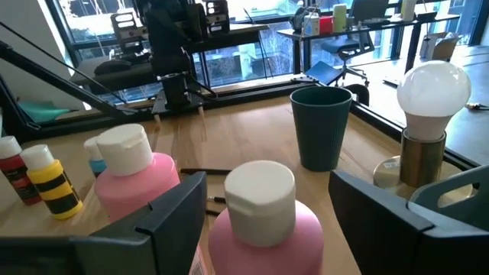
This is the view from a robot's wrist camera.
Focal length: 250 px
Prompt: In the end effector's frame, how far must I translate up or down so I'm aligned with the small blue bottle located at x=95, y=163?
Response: down by 7.7 cm

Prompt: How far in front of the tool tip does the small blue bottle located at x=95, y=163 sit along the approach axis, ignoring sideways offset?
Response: 16.9 cm

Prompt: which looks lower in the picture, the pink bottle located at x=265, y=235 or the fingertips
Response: the pink bottle located at x=265, y=235

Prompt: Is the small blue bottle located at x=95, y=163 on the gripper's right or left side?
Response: left

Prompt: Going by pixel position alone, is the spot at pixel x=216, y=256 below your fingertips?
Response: yep

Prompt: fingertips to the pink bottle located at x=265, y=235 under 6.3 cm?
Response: yep

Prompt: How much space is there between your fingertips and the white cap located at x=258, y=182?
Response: 2.2 cm

